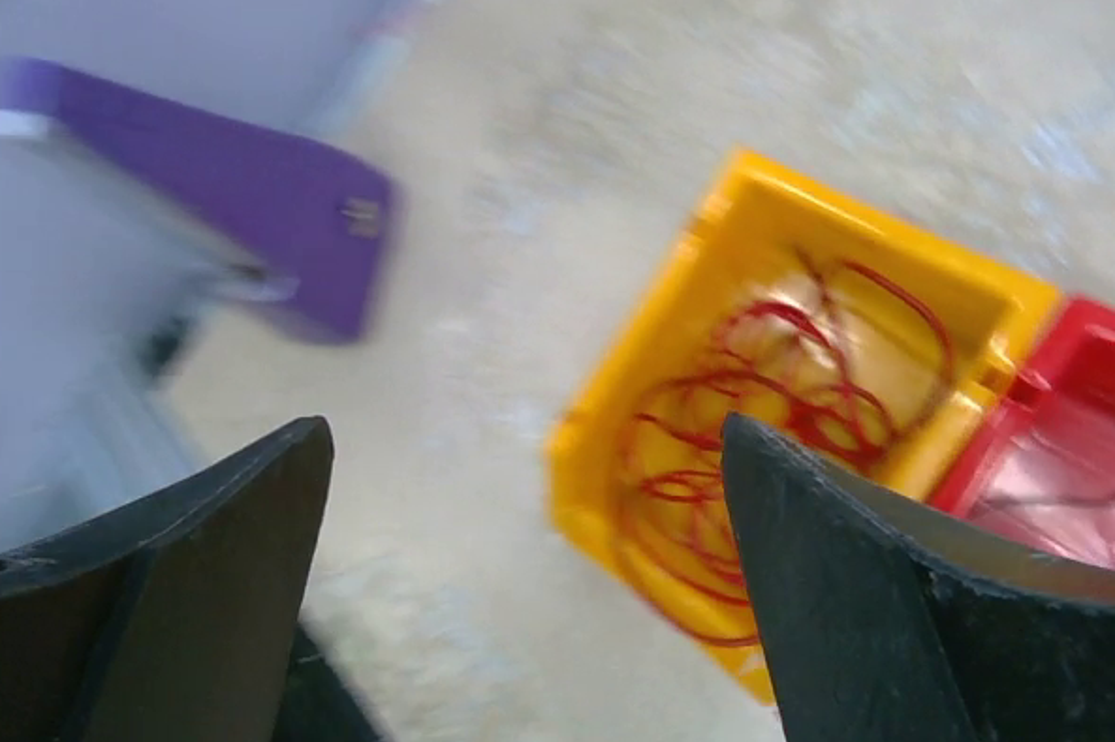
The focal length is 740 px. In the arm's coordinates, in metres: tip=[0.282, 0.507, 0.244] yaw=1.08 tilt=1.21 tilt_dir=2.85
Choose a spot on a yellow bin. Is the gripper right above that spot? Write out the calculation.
Yellow bin: at (766, 213)
Going straight down, the gripper lands at: (744, 503)
Gap right in the picture ≈ 0.031 m
Gap up in the picture ≈ 0.105 m
Picture right, in the arm's axes = (cos(yaw), sin(yaw)) = (cos(1.08), sin(1.08)) = (0.471, 0.882)
Picture up, in the arm's axes = (-sin(yaw), cos(yaw)) = (-0.882, 0.471)
Move = gap right * picture right + gap up * picture up = 0.031 * (0.471, 0.882) + 0.105 * (-0.882, 0.471) = (-0.078, 0.077) m
New position = tip + move = (0.282, 0.507) + (-0.078, 0.077) = (0.204, 0.584) m
Length of the move = sqrt((-0.078)^2 + 0.077^2) = 0.110 m
Lined up (within 0.02 m)? 0.110 >= 0.02, so no
